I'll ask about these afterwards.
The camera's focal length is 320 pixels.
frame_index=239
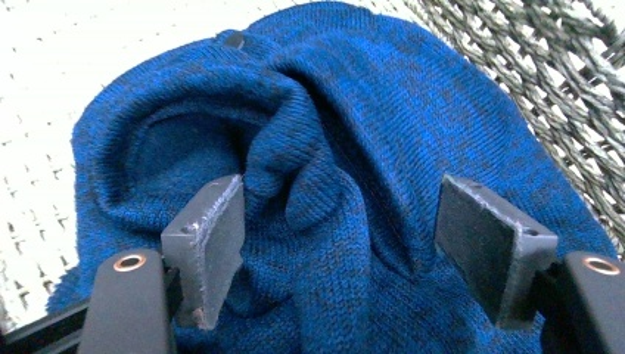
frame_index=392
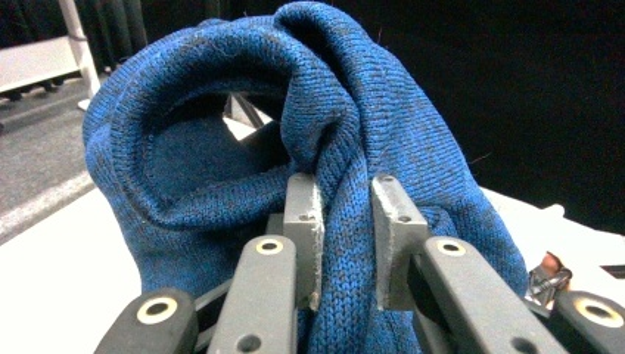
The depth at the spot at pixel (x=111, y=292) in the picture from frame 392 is 34.1 cm.
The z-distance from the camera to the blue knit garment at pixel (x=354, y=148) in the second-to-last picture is 11.9 cm.
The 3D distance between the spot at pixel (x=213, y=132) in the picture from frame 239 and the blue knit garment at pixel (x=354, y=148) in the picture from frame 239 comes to 5.4 cm.
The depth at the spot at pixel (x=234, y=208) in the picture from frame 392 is 10.2 cm.
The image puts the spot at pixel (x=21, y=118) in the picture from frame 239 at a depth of 15.7 cm.
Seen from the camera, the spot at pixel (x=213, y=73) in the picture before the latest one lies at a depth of 10.8 cm.
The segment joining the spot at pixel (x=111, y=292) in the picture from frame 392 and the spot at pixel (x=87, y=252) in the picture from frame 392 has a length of 6.5 cm.
